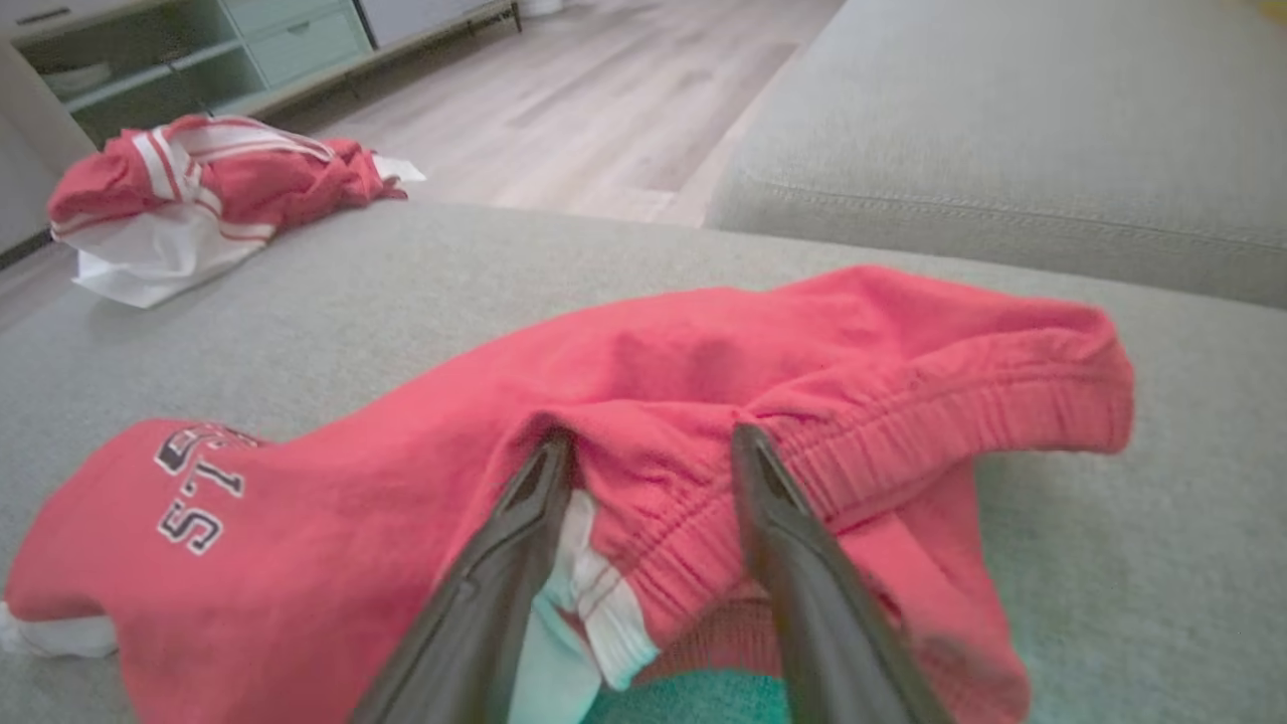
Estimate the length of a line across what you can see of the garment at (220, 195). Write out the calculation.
Actual size ≈ 8.8 cm
Edges: (187, 117), (246, 255)
Size in the image = √((246 - 187)² + (255 - 117)²) = 150 px
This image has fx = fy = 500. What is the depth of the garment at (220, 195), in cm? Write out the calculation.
Distance = focal length · actual size / size in the image = 500 · 8.8 / 150 = 29.3 cm
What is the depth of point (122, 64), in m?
1.355
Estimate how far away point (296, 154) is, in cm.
34.6
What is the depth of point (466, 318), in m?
0.228
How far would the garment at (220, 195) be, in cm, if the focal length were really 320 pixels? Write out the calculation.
Distance = focal length · actual size / size in the image = 320 · 8.8 / 150 = 18.8 cm
